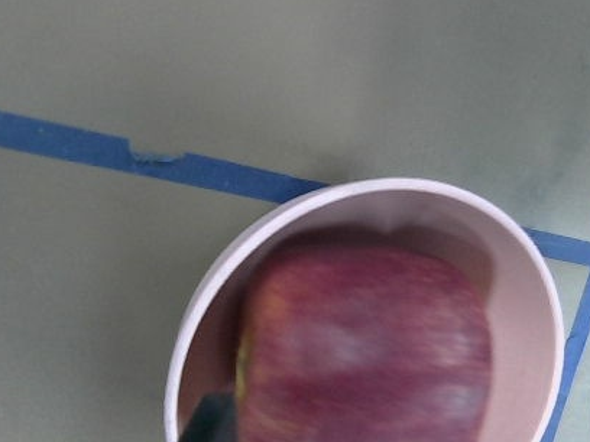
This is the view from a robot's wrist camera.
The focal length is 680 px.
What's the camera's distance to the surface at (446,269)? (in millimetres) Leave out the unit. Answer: 205
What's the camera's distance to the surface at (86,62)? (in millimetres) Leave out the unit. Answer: 203
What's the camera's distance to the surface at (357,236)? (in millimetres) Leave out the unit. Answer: 214
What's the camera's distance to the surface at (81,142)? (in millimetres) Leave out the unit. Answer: 206
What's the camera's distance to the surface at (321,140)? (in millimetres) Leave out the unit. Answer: 226
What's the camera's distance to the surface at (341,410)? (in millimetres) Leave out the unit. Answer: 180
